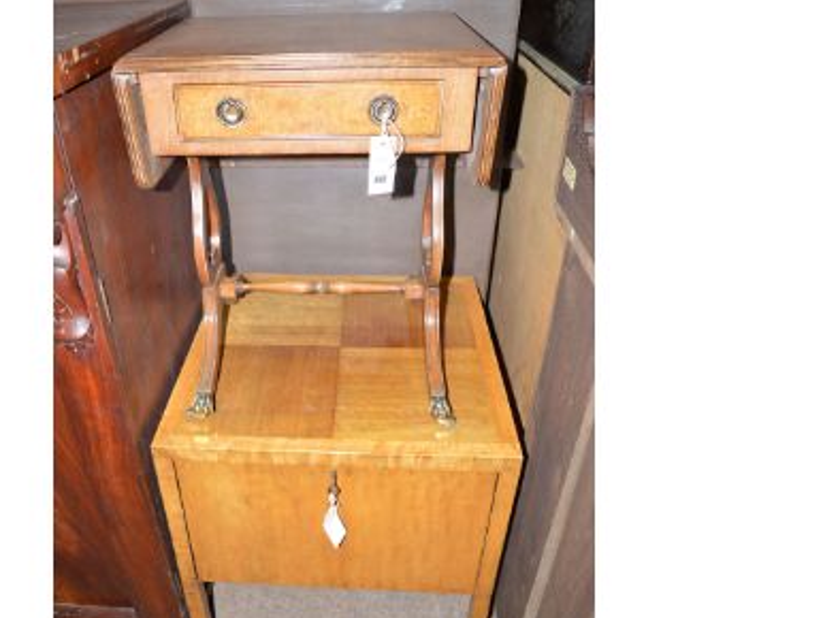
> how long is the table drawer at (303, 111) actually, not in the image
407 millimetres
> How far is the hinged box lid at (346, 384) away from the white paper auction tag at (382, 165)?
378 millimetres
> Give me the longest visible dimension of the hinged box lid.
500 millimetres
> Before I do anything, I need to know how wide the white paper auction tag at (382, 165) is.
32 millimetres
